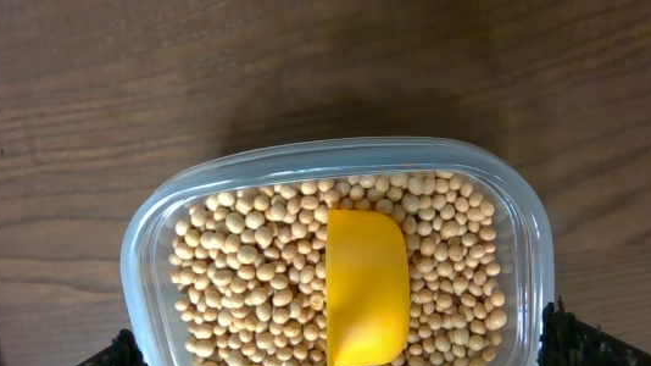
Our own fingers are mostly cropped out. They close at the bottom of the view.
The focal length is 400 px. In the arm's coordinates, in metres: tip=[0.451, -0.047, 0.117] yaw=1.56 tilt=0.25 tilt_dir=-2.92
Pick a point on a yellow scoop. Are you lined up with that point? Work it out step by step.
Yellow scoop: at (366, 266)
Where the gripper would land: (337, 285)
Offset right in the image ≈ 0.010 m
Offset up in the image ≈ 0.006 m
Image right, in the arm's axes = (cos(yaw), sin(yaw)) = (cos(1.56), sin(1.56)) = (0.011, 1.000)
Image up, in the arm's axes = (-sin(yaw), cos(yaw)) = (-1.000, 0.011)
Move = offset right × image right + offset up × image up = 0.010 × (0.011, 1.000) + 0.006 × (-1.000, 0.011) = (-0.006, 0.010) m
Goal = tip + move = (0.451, -0.047) + (-0.006, 0.010) = (0.445, -0.037) m
Length of the move = √((-0.006)² + 0.010²) = 0.012 m
Lined up (within 0.02 m)? 0.012 < 0.02, so yes
